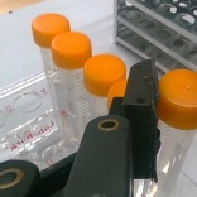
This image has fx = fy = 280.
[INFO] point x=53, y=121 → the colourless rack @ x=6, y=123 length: 3 cm
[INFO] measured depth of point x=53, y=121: 18 cm
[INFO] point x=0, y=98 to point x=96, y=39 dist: 19 cm
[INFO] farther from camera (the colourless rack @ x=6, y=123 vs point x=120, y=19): point x=120, y=19
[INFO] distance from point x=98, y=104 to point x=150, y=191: 5 cm
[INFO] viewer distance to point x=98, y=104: 14 cm
